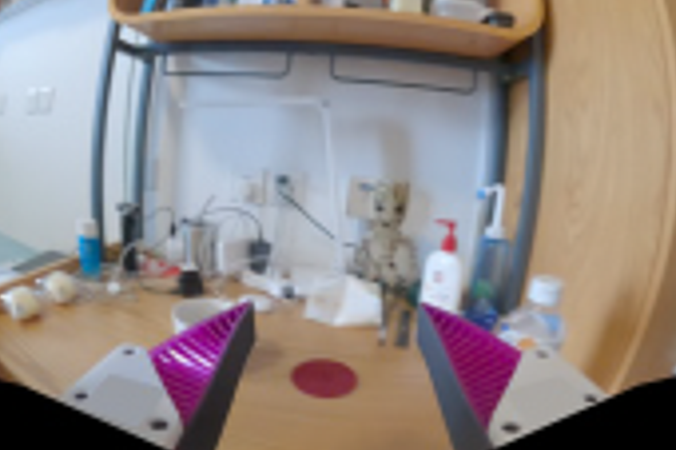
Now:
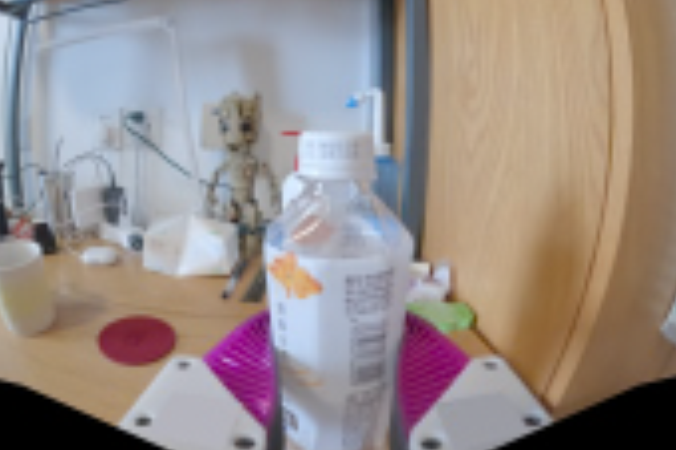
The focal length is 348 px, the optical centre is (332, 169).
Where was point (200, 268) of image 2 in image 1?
[356, 320]
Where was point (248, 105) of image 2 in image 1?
[401, 192]
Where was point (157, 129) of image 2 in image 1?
[300, 192]
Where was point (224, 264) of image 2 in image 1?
[377, 318]
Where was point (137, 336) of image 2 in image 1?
[326, 376]
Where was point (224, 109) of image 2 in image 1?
[380, 192]
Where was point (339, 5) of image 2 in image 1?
[464, 99]
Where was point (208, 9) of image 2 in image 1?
[352, 91]
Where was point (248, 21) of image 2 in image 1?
[387, 107]
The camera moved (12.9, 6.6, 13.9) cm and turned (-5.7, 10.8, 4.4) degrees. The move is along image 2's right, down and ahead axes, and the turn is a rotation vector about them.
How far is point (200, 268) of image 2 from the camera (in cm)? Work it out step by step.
In image 1: (356, 320)
Lens distortion: too large to triangulate
Depth by eye ≈ 43.2 cm
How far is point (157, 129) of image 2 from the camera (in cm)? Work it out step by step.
In image 1: (300, 192)
Lens distortion: too large to triangulate
Depth by eye ≈ 61.9 cm
